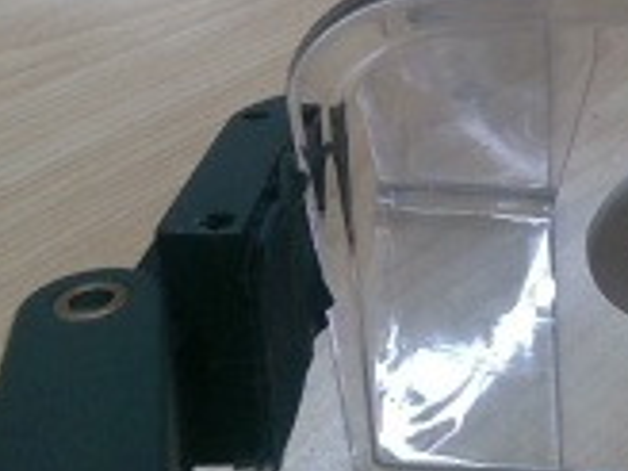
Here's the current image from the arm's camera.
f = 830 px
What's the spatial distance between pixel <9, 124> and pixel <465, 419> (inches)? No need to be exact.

Around 6 inches.

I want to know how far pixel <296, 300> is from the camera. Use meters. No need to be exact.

About 0.09 meters from the camera.

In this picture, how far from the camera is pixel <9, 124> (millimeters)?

Looks like 255 millimeters.

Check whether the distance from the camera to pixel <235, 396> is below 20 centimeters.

Yes

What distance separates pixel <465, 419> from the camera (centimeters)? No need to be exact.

Estimated at 19 centimeters.

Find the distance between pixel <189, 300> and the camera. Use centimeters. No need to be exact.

Somewhere near 8 centimeters.

